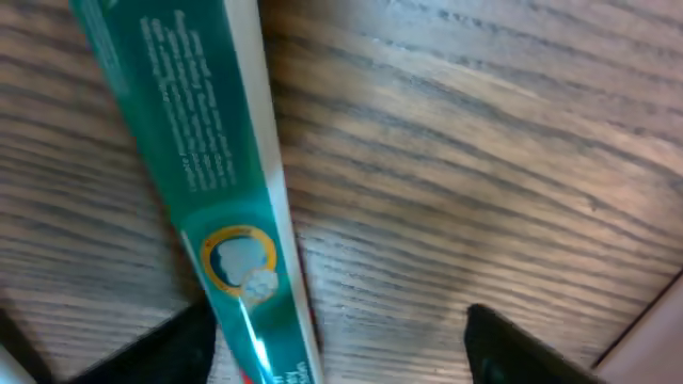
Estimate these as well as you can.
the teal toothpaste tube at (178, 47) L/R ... left
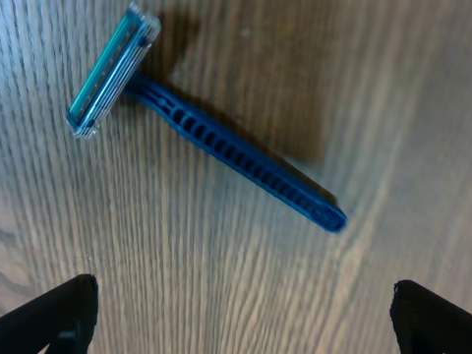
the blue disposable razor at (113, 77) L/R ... left
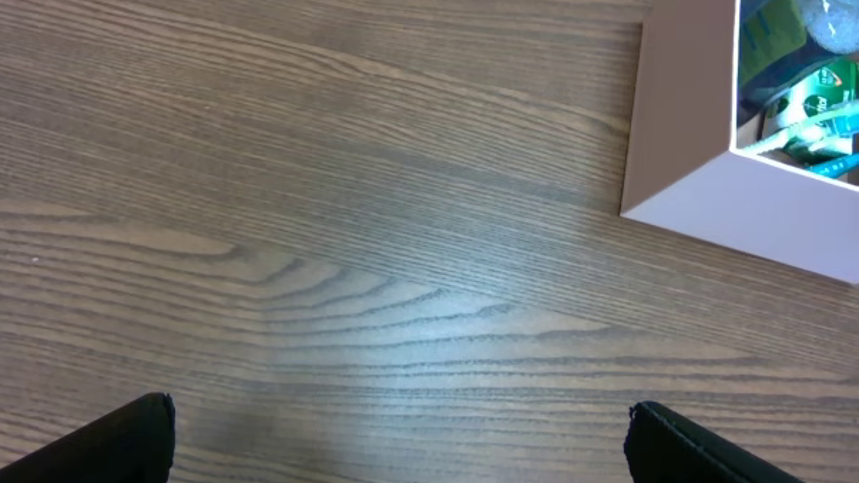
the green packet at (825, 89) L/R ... right
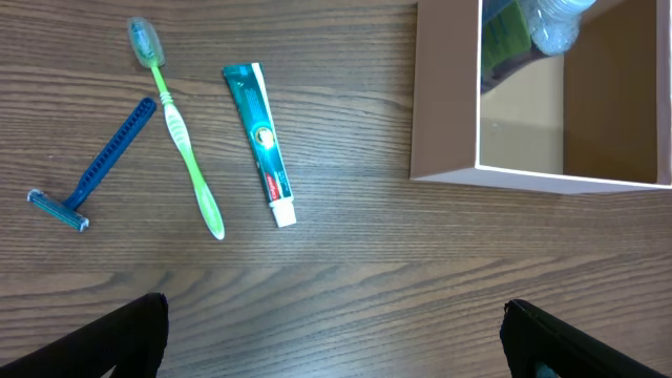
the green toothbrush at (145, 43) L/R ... left
